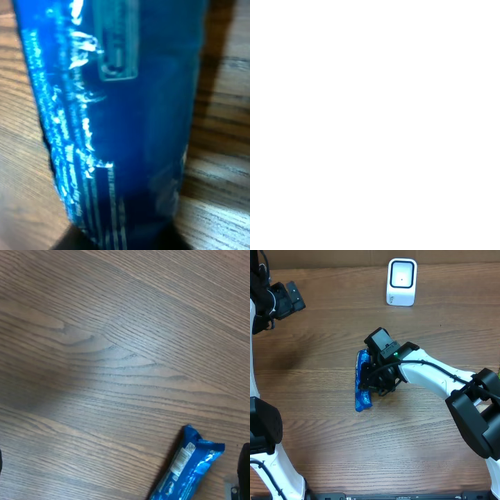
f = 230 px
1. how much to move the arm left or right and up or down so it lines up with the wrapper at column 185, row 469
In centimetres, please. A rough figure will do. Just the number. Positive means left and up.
[-10, -18]
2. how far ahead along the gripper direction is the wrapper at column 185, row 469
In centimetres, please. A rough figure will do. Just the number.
16
